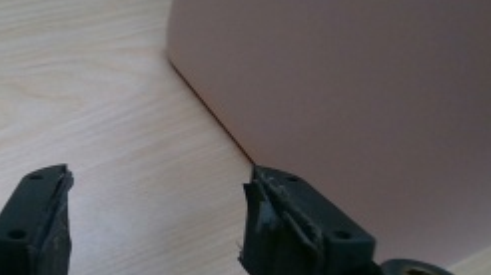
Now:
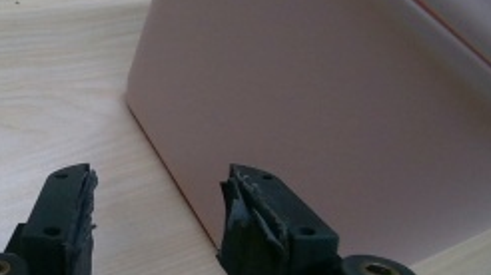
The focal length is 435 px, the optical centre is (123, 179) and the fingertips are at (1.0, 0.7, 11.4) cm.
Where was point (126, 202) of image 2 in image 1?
[179, 166]
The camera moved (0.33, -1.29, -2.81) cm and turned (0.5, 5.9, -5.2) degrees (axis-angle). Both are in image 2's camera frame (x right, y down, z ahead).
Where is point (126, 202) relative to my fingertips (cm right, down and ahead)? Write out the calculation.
Same point in image 1: (179, 166)
Lens distortion: small
Corrected for the turn = (179, 166) rotated by (-0.5, -5.9, 5.2) degrees = (135, 173)
Disparity in y = 173 − 202 = -29 px
Pixels from centre = 173 − 179 = -6 px
Depth = (focal length × move down − pixels from centre × move ahead) ÷ disparity = (435 × (-1.29) − (-6) × (-2.81)) ÷ (-29) = (-561.15 − 16.86) ÷ (-29) = -578.01 ÷ (-29) = 19.9 cm
Right of the camera = (x − centre x) × depth ÷ focal length = (126 − 123) × 19.9 ÷ 435 = 0.1 cm
Down from the camera = (y − centre y) × depth ÷ focal length = (202 − 179) × 19.9 ÷ 435 = 1.1 cm
Offset = (right, down, depth) − fingertips = (0.1, 1.1, 19.9) − (1.0, 0.7, 11.4) = (-0.9, 0.4, 8.5) cm
Between the fingers? no
